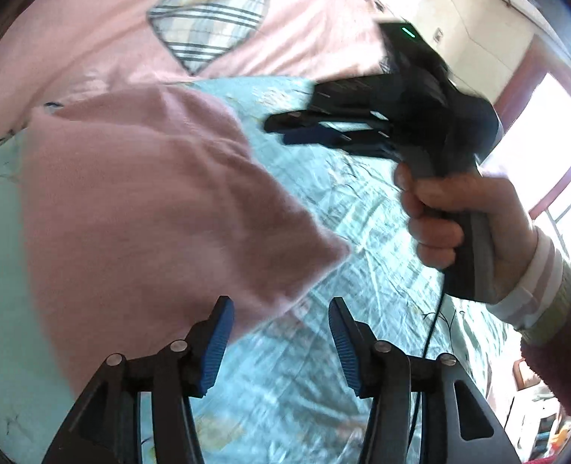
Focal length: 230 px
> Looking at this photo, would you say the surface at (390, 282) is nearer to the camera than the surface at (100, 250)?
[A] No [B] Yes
A
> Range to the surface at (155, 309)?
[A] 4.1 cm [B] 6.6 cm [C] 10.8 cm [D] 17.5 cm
C
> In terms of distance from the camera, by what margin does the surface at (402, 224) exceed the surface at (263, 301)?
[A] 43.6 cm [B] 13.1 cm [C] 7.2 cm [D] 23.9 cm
B
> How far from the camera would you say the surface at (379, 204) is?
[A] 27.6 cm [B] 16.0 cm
A
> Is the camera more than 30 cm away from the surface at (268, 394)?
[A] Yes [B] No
B
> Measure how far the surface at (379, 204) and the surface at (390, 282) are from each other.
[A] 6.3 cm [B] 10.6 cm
B
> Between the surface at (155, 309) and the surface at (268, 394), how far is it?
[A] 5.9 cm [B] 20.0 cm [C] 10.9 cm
C
